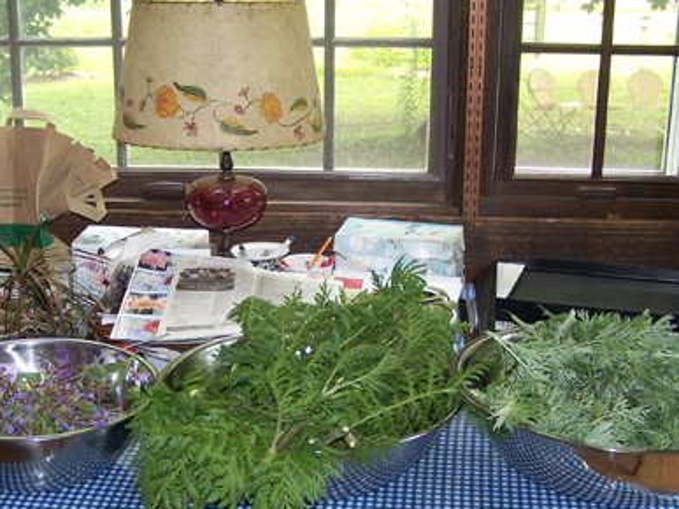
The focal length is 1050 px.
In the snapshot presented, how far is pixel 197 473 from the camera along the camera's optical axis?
3.35 ft

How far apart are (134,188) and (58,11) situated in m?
0.43

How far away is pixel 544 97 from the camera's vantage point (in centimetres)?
230

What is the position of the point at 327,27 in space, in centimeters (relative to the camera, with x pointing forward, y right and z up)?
(233, -3, 50)

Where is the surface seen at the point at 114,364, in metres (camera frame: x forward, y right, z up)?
(1.28, -0.28, -0.13)

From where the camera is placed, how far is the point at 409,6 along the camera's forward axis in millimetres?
2327

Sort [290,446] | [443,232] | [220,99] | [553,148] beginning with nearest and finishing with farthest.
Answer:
[290,446] < [220,99] < [443,232] < [553,148]

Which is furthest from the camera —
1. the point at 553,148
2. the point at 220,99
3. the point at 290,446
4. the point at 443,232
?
the point at 553,148

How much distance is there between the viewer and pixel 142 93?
1.72m

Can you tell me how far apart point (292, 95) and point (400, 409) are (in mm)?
738

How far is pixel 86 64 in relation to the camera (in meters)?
2.39

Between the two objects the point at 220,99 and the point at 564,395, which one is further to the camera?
the point at 220,99

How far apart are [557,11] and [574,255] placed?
51 cm

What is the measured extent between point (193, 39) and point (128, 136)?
8.3 inches

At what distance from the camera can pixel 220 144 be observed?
5.60 feet

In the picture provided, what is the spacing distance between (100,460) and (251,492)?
0.22 m

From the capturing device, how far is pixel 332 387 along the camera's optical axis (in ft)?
3.75

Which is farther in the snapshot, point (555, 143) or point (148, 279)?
point (555, 143)

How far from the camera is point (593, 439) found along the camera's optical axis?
1103mm

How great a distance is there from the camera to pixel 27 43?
2.37 metres

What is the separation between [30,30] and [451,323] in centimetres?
149

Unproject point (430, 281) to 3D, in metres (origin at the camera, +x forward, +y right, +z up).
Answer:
(1.82, 0.16, -0.05)
